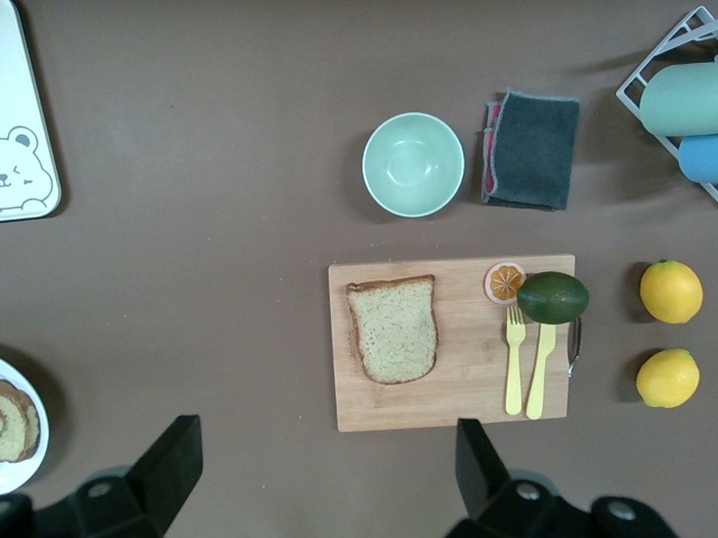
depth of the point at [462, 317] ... 0.583 m.
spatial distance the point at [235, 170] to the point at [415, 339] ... 0.323 m.
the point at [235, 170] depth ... 0.553 m.
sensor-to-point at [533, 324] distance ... 0.585 m.
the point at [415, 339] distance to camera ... 0.587 m.
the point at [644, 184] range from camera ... 0.572 m.
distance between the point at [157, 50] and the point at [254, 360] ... 0.411 m.
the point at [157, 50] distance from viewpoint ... 0.523 m.
